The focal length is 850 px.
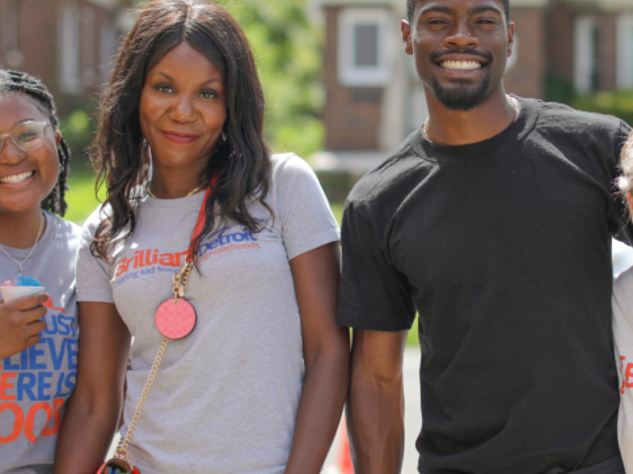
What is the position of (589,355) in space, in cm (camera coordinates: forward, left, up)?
(240, -78, -34)

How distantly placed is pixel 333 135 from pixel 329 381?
15982 mm

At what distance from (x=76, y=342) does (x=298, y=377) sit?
76 cm

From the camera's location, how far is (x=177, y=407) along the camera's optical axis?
2.53 meters

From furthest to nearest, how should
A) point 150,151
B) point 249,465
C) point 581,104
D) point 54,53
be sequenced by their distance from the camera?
1. point 54,53
2. point 581,104
3. point 150,151
4. point 249,465

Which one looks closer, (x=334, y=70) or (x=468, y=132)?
(x=468, y=132)

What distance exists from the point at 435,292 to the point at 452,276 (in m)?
0.08

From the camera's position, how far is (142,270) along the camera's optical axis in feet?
8.67

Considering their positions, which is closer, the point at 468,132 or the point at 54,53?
the point at 468,132

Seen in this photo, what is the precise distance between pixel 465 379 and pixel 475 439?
18cm

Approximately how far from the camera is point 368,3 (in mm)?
17940

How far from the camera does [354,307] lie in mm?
2615

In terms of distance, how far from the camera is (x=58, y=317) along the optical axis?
280 centimetres

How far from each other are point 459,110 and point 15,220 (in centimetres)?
153

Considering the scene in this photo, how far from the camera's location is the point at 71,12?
22997mm

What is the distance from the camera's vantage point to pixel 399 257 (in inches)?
102

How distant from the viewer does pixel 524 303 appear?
2418mm

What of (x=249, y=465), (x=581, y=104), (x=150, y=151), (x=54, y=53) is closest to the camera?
(x=249, y=465)

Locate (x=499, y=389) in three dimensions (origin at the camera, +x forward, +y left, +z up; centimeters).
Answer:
(244, -53, -44)

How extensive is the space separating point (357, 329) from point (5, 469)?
45.1 inches

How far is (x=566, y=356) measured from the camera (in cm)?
239

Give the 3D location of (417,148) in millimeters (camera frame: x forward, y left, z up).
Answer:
(2687, -320, 280)

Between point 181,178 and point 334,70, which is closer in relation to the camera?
point 181,178
